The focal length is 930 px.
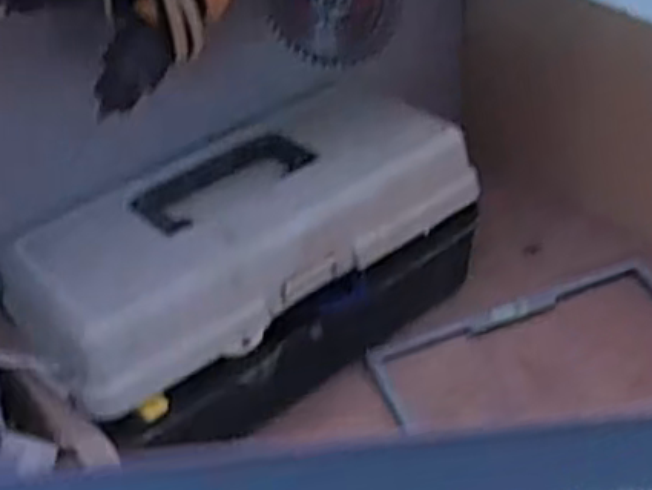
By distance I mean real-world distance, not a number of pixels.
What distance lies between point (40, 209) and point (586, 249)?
47.6 centimetres

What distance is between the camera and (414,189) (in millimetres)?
710

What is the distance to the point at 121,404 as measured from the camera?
2.062 feet

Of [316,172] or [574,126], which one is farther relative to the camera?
[574,126]

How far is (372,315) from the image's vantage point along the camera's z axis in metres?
0.741

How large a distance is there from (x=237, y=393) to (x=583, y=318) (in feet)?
1.012

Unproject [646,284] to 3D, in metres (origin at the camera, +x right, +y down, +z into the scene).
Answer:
(0.280, 0.035, 0.800)

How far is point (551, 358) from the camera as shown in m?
0.761

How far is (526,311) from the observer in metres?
0.798

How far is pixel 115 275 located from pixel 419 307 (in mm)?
268

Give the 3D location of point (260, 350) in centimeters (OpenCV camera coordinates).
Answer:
(-4.8, 7.7, 67.8)

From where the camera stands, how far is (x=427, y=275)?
774 millimetres

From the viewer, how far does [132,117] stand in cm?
67.8

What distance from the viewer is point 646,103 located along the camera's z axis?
776mm

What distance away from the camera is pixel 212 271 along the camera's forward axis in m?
0.636

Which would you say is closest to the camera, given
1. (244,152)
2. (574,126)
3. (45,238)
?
(45,238)

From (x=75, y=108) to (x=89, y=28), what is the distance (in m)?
0.056

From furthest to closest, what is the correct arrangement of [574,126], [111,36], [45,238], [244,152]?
[574,126] > [244,152] > [45,238] > [111,36]

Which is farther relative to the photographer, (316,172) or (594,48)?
(594,48)

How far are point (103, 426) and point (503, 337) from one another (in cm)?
34.0

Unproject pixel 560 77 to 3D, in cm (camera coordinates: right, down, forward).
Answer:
(21.1, -15.1, 82.9)

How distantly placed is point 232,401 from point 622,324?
0.336 m
